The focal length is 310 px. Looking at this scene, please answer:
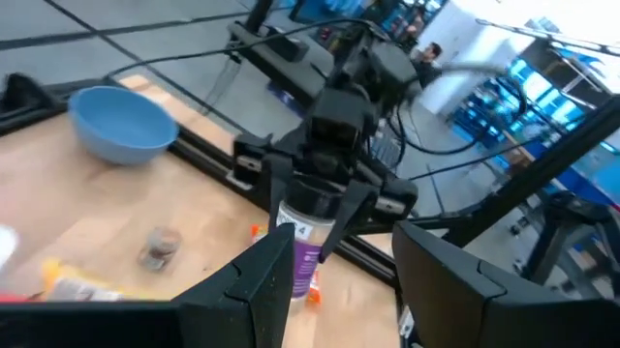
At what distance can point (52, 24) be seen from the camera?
2.134 m

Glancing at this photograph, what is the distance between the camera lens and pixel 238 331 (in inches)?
2.07

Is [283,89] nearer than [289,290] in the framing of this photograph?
No

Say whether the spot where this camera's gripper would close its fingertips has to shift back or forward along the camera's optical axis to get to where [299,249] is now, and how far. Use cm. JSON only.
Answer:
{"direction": "forward", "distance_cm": 13.0}

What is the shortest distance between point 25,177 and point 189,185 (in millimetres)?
224

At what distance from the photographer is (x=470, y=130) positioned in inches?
199.87

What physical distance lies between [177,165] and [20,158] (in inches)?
8.68

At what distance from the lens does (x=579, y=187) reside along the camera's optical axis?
342.7 cm

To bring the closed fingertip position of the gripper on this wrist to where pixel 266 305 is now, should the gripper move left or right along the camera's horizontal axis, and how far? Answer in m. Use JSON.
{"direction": "left", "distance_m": 0.020}

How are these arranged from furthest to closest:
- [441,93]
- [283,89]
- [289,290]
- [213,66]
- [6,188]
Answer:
[441,93], [213,66], [283,89], [6,188], [289,290]

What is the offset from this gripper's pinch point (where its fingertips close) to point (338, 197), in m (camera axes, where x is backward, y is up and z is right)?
(-0.135, 0.003, 0.010)

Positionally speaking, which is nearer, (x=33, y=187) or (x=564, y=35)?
(x=33, y=187)

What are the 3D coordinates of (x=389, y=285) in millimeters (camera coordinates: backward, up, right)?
(-703, -244, 174)

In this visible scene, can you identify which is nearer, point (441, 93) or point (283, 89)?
point (283, 89)

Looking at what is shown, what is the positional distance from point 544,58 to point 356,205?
5632 mm

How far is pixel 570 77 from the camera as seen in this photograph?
4.397 m

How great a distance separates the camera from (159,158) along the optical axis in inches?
22.83

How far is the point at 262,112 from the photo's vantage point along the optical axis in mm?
2890

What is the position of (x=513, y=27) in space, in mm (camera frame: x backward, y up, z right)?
(-4434, 2142, 2876)

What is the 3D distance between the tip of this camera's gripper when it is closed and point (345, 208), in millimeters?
169

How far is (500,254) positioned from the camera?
3.555m

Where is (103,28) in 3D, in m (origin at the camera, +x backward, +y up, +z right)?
(-2.443, 1.173, -1.648)

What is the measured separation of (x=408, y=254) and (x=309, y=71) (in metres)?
1.020

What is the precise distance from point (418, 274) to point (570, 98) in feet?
18.886

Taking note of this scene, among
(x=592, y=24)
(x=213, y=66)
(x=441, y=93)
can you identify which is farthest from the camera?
(x=441, y=93)

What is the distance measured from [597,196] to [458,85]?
2.478 meters

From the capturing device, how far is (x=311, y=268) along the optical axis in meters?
0.250
